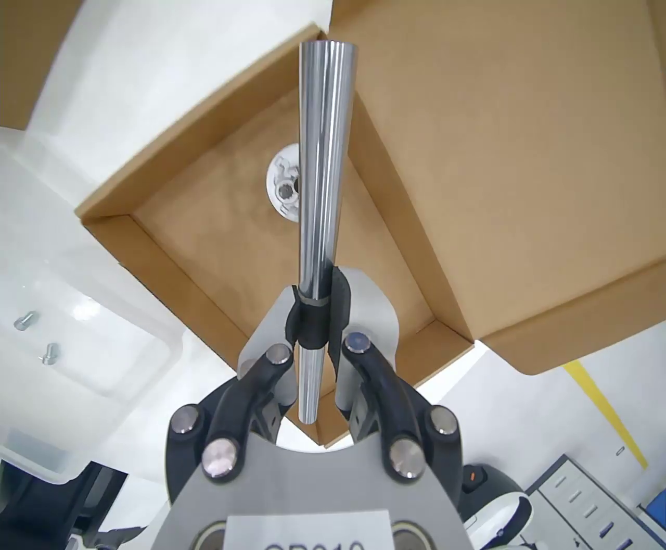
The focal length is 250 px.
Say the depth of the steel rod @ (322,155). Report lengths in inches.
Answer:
3.3 inches.
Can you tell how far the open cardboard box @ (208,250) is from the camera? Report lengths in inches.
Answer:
9.8 inches.
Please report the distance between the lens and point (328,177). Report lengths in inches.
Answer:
3.5 inches.
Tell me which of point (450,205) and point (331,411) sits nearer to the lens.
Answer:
Point (450,205).
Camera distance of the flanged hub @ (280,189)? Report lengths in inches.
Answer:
7.6 inches.
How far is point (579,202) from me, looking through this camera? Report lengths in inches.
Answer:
8.1 inches.
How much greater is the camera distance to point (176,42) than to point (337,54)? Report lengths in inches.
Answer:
5.0 inches.
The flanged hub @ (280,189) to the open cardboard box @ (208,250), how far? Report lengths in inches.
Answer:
4.2 inches.
